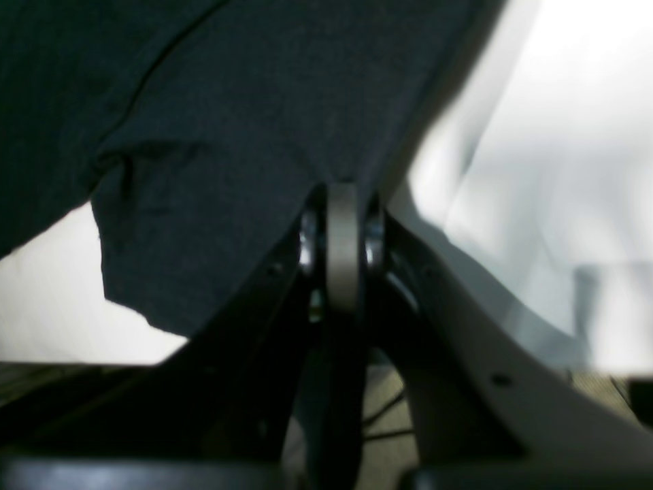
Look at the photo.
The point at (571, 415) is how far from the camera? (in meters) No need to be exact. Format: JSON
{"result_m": 0.05}
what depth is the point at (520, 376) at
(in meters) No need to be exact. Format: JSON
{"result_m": 0.06}
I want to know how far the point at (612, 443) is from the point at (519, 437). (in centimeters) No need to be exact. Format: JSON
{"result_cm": 1}
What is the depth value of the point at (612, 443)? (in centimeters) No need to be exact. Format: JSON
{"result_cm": 4}
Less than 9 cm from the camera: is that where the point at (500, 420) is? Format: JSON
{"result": true}
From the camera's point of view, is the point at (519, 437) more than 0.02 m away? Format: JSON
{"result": true}
